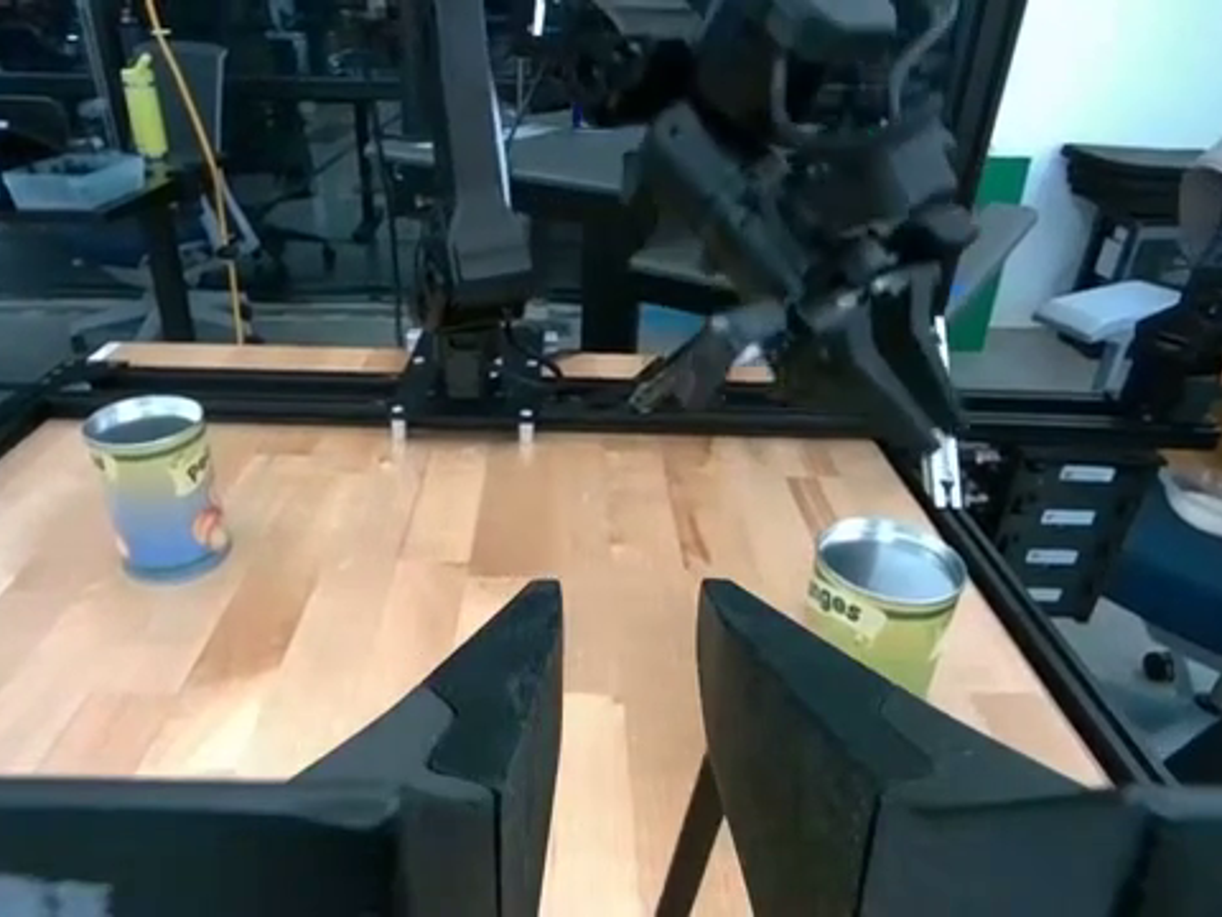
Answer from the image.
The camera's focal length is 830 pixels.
real length of the can at (143, 431)?
114 mm.
